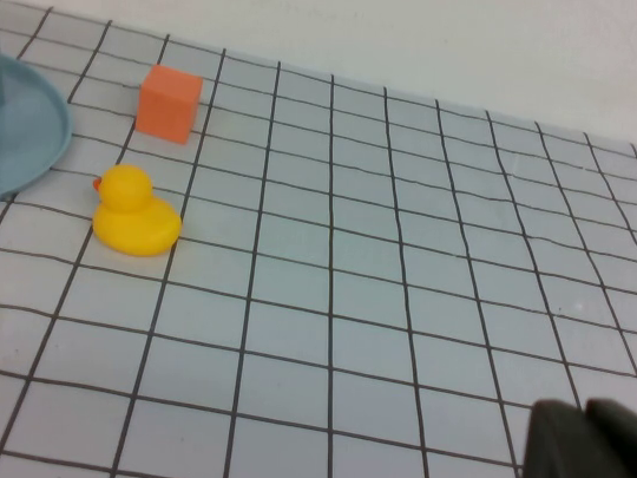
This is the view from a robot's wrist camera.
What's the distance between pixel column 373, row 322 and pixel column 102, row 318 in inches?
6 inches.

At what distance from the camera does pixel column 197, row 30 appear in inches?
23 inches.

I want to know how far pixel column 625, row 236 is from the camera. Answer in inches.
22 inches.

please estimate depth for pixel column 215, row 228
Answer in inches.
17 inches.

